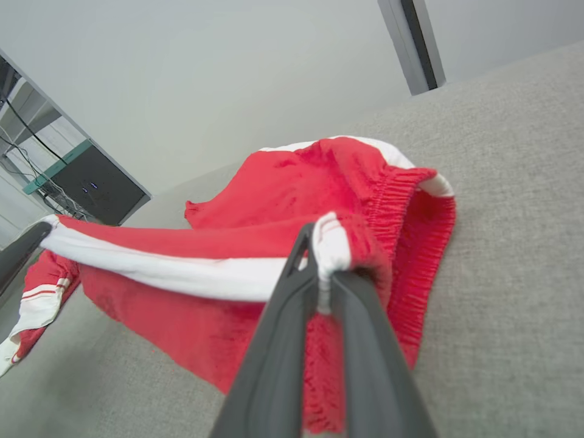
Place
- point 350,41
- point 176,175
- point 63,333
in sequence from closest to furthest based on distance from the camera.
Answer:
point 63,333
point 350,41
point 176,175

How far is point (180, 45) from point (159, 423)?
756 mm

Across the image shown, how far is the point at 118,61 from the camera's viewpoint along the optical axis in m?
0.797

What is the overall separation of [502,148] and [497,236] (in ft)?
0.244

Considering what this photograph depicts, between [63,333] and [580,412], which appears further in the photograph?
[63,333]

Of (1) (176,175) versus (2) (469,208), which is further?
(1) (176,175)

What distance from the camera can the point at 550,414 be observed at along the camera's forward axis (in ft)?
0.282

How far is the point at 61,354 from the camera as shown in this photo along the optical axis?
32.8cm

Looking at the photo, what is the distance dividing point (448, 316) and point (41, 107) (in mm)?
1461

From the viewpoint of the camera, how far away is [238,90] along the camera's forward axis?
0.733 m

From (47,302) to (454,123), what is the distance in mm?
562

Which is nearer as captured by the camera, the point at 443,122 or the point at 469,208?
the point at 469,208

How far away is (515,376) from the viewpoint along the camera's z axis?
98 mm

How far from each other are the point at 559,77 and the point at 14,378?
623mm

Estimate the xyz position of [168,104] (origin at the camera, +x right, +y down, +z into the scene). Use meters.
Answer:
(-0.331, -0.311, 0.842)

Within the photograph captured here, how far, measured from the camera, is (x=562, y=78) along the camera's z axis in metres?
0.197

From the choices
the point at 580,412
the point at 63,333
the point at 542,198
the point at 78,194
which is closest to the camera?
the point at 580,412

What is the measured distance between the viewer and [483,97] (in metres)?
0.238

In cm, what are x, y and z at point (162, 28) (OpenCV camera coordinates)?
(-28.9, -42.7, 68.7)

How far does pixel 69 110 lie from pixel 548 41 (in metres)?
1.264

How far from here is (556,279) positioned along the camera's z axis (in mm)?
109

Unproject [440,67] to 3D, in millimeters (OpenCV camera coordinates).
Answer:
(287, -295, 544)

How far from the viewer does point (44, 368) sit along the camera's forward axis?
12.94 inches
